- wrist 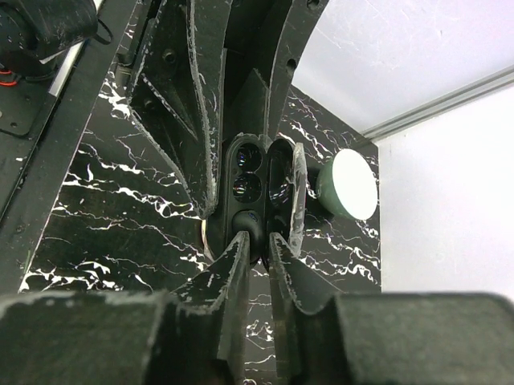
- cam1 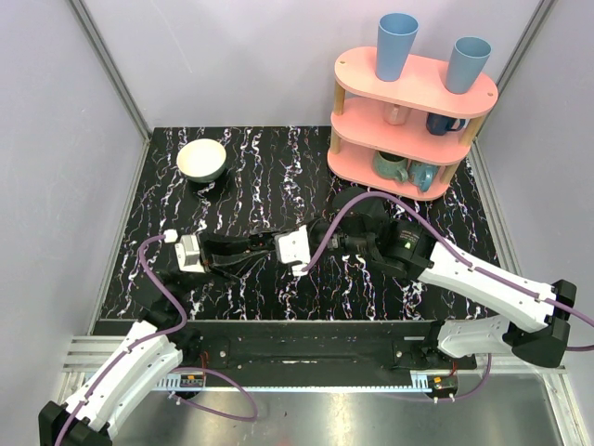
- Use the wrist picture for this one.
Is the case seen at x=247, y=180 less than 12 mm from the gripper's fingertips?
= No
